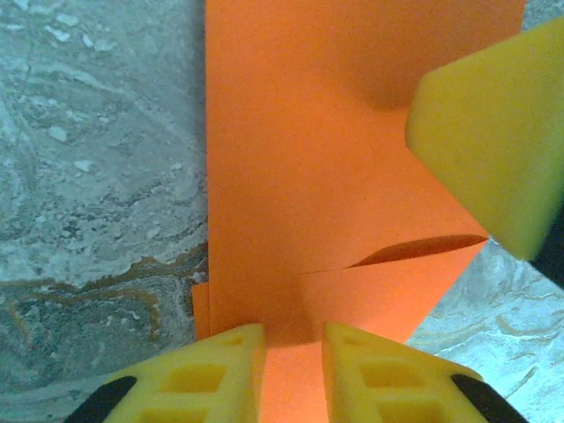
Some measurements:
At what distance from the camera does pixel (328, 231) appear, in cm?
9.1cm.
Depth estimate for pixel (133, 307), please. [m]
0.078m.
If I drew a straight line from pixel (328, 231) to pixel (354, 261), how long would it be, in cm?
1.4cm.
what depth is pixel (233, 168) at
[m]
0.076m.
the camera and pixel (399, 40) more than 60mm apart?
Yep.
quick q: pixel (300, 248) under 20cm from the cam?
Yep.
